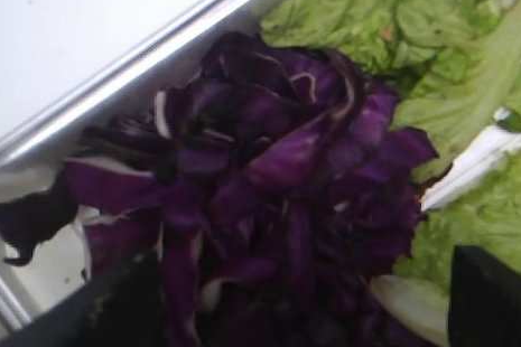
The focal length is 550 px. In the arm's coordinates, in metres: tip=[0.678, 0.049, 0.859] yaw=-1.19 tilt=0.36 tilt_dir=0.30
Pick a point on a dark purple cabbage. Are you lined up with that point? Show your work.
Dark purple cabbage: at (289, 253)
Spot straight below the gripper: (299, 252)
Gap right in the picture ≈ -0.004 m
Gap up in the picture ≈ -0.001 m
Picture right, in the arm's axes = (cos(yaw), sin(yaw)) = (cos(-1.19), sin(-1.19)) = (0.372, -0.928)
Picture up, in the arm's axes = (-sin(yaw), cos(yaw)) = (0.928, 0.372)
Move = gap right × picture right + gap up × picture up = -0.004 × (0.372, -0.928) + (-0.001) × (0.928, 0.372) = (-0.002, 0.003) m
Target = tip + move = (0.678, 0.049) + (-0.002, 0.003) = (0.676, 0.052) m
Length of the move = √((-0.002)² + 0.003²) = 0.004 m
Lined up (within 0.02 m)? 0.004 < 0.02, so yes
